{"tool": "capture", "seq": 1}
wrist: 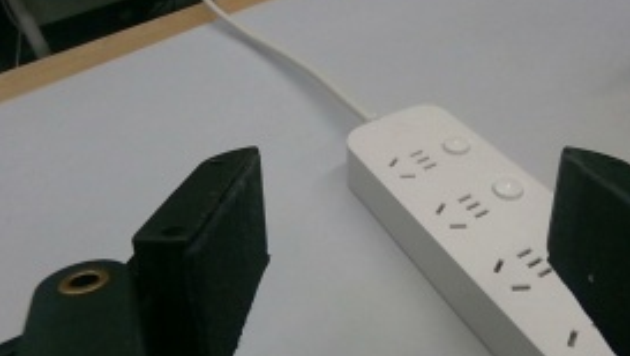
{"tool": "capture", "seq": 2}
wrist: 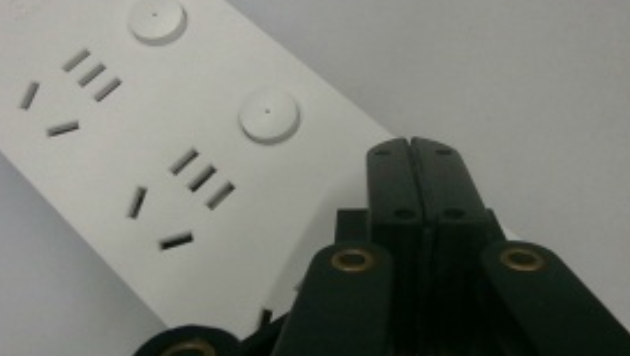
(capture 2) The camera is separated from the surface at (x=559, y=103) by fifteen centimetres.
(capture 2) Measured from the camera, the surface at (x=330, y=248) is eight centimetres away.
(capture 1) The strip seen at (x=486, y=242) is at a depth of twenty-two centimetres.
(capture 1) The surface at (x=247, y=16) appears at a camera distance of fifty-one centimetres.
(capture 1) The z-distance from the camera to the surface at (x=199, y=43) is forty-eight centimetres.
